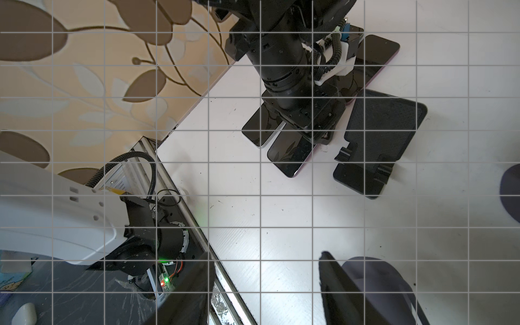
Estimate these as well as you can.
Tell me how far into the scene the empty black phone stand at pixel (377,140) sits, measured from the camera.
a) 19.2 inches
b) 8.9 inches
b

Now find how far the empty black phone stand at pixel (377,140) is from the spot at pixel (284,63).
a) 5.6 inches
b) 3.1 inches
a

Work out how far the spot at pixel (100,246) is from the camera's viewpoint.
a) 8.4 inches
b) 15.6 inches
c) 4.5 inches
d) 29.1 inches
a

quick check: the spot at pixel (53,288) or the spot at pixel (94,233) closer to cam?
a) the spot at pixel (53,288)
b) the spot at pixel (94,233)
b

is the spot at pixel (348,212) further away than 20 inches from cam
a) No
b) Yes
a

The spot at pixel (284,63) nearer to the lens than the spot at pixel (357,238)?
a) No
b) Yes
b

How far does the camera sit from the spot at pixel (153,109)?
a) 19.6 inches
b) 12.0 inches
a

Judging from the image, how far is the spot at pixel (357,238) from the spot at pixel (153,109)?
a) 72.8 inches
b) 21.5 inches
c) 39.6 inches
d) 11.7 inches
b

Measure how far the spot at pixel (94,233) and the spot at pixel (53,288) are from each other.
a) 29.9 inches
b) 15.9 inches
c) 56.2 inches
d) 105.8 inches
b

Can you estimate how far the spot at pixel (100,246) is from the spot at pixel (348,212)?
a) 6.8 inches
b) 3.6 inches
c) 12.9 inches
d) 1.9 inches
c

